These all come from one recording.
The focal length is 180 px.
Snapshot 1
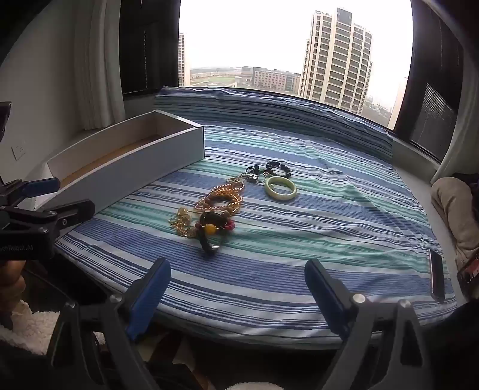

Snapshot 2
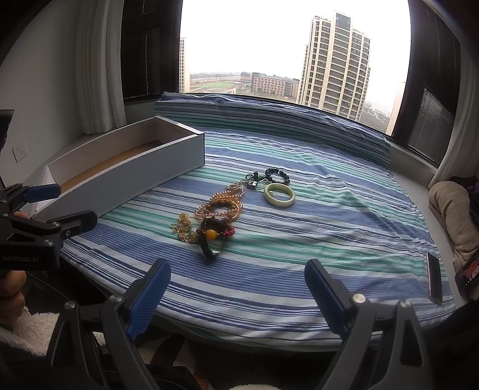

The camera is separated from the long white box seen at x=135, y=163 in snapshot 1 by 36.1 centimetres.
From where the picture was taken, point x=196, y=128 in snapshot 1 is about 43.8 centimetres away.
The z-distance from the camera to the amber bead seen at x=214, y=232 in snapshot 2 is 30.7 centimetres.
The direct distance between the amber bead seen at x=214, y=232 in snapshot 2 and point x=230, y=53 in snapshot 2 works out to 91.3 centimetres.
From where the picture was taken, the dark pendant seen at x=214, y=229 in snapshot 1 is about 29.6 centimetres away.
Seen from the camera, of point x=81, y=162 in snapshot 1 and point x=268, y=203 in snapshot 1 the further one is point x=81, y=162 in snapshot 1.
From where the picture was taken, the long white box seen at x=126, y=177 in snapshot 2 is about 36.1 centimetres away.
